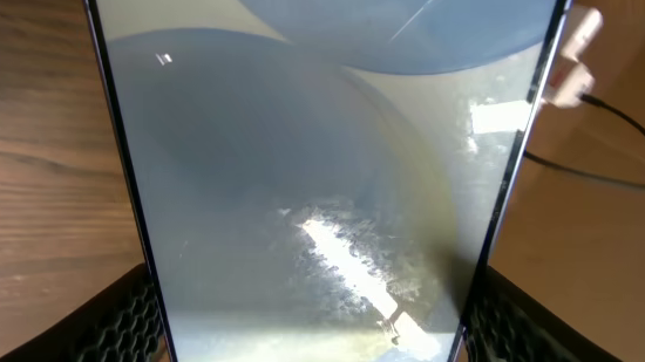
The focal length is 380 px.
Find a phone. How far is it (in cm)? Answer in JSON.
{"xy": [326, 67], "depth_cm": 6.3}
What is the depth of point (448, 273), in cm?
8.2
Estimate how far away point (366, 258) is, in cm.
8.1
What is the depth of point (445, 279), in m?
0.083
